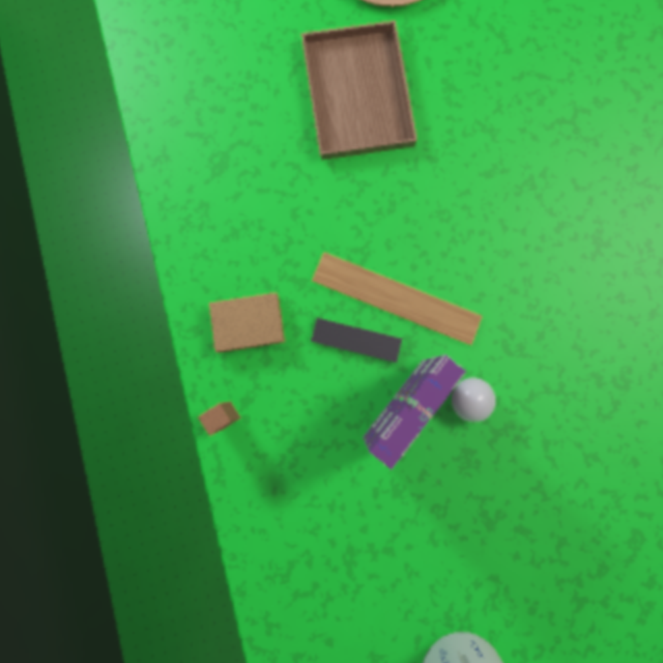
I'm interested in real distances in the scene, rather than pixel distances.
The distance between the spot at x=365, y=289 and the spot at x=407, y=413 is 181 mm.
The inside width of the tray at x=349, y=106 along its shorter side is 92 mm.
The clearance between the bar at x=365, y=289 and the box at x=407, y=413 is 31 mm.
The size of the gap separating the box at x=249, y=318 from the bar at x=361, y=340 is 25 mm.
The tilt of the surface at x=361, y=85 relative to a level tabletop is 0 degrees.
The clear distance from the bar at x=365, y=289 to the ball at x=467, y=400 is 34 mm.
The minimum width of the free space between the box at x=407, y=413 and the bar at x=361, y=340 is 18 mm.
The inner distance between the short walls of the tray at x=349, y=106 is 124 mm.
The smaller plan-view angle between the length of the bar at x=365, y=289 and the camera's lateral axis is 22 degrees.
